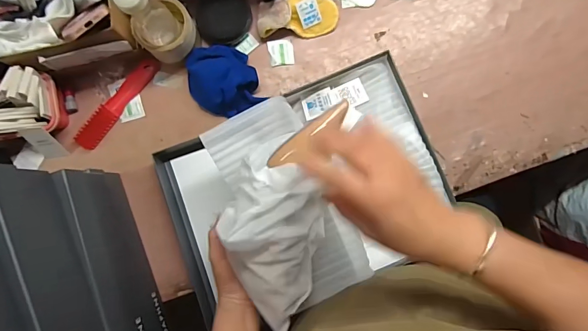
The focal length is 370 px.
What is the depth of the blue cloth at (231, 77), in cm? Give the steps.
Edge pixels: (195, 47), (230, 117)
Actual size parallel to the image plane ≈ 13.0 cm
Apparent size = sqrt((230 - 195)^2 + (117 - 47)^2) = 78 px
Distance = focal length * actual size / apparent size = 370 * 13.0 / 78 = 61.7 cm
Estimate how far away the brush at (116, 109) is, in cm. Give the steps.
Edge pixels: (152, 59), (80, 146)
Actual size parallel to the image plane ≈ 19.6 cm
Apparent size = sqrt((152 - 80)^2 + (146 - 59)^2) = 113 px
Distance = focal length * actual size / apparent size = 370 * 19.6 / 113 = 64.2 cm
